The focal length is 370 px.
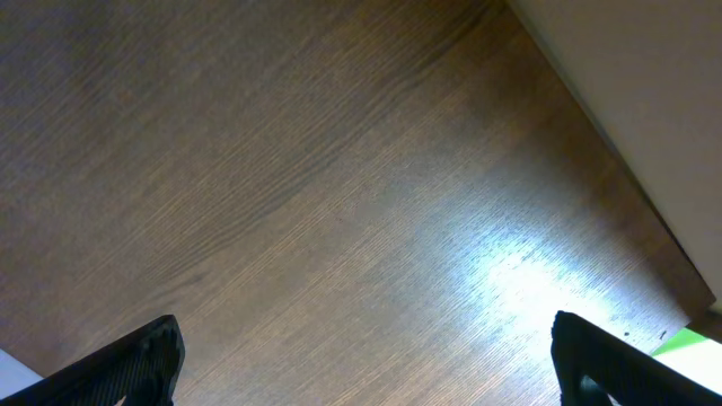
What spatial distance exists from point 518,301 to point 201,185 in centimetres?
32.9

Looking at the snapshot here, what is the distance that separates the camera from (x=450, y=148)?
1.127 ft

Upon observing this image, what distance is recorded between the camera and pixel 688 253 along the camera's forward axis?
370 millimetres

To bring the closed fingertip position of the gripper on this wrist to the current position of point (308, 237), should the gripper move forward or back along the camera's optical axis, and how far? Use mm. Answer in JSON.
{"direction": "forward", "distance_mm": 250}

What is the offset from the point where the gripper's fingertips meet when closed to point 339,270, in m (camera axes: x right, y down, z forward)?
(-0.018, 0.031, 0.256)

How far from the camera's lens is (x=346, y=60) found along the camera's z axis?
0.325 metres

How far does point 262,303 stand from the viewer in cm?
35.0

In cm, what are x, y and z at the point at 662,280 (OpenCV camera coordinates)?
(32.1, 8.3, 38.1)

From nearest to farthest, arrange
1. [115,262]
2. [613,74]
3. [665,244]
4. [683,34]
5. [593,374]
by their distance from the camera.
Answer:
[593,374], [683,34], [613,74], [115,262], [665,244]

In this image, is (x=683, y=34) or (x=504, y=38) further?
(x=504, y=38)

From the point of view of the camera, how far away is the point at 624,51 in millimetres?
260

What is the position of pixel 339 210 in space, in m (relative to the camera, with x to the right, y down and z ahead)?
(-0.017, 0.008, 0.343)

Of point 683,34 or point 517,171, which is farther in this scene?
point 517,171

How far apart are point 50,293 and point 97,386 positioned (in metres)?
0.358

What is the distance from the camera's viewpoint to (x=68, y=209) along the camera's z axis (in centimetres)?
32.4

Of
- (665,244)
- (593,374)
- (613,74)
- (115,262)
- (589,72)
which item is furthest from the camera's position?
(665,244)

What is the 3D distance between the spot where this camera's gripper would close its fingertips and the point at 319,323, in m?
0.278

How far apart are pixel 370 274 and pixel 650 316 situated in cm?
30.5

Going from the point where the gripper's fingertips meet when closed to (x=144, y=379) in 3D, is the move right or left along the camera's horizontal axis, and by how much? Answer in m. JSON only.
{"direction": "left", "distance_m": 0.047}

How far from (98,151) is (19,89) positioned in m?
0.079

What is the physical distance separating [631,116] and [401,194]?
20.1cm

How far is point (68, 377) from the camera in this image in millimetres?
64

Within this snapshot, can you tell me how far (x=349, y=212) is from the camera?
34.4 centimetres

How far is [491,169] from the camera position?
0.350 metres

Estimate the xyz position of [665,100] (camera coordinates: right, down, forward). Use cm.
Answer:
(22.0, -7.2, 25.9)

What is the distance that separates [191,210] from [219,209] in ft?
0.083

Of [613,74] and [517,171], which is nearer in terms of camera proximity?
[613,74]
